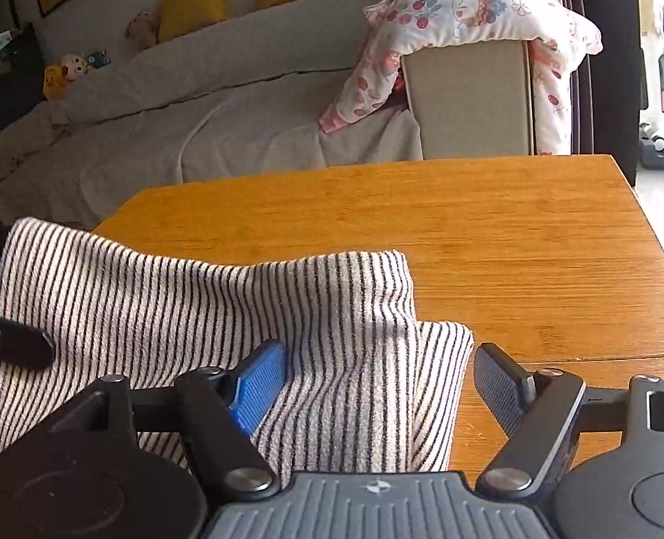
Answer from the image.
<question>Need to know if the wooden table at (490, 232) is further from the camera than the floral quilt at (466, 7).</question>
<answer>No</answer>
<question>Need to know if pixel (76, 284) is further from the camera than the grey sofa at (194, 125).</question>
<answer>No</answer>
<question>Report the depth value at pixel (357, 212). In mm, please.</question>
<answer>377 millimetres</answer>
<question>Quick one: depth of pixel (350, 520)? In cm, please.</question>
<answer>4.9 centimetres</answer>
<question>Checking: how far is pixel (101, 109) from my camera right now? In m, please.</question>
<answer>1.935 metres</answer>
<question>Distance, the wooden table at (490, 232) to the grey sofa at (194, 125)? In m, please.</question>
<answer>1.080 metres</answer>
